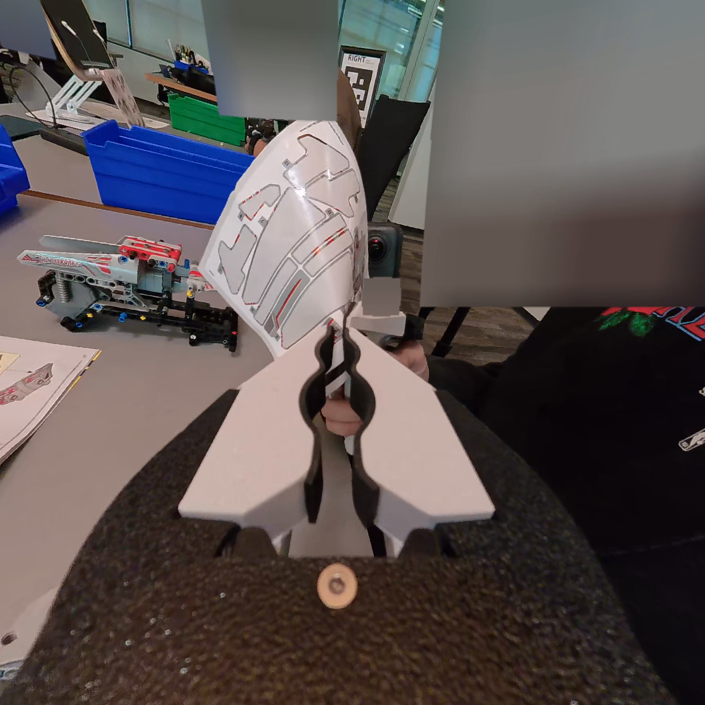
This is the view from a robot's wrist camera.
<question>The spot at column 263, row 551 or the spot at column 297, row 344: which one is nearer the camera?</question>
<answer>the spot at column 263, row 551</answer>
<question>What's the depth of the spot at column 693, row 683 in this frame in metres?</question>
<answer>~0.124 metres</answer>
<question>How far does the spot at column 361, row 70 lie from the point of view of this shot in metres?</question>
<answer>~1.558 metres</answer>
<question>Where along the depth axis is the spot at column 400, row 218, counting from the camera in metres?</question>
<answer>~4.179 metres</answer>
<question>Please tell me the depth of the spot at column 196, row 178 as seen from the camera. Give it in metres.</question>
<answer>~0.566 metres</answer>
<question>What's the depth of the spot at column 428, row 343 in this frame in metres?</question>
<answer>~2.044 metres</answer>
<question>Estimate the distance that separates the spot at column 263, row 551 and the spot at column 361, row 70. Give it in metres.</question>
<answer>~2.016 metres</answer>
